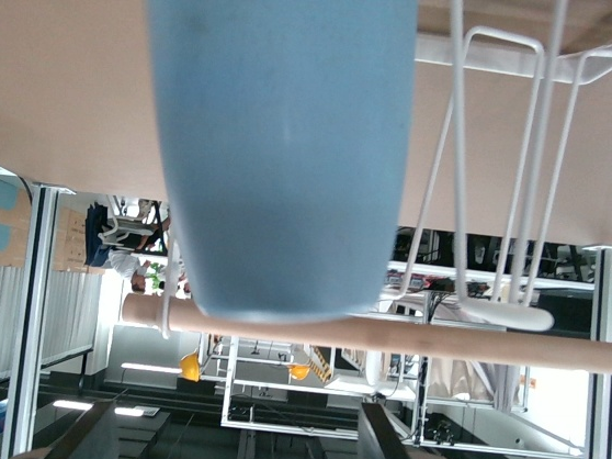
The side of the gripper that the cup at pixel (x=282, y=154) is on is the right.
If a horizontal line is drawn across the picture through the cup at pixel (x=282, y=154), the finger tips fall below it.
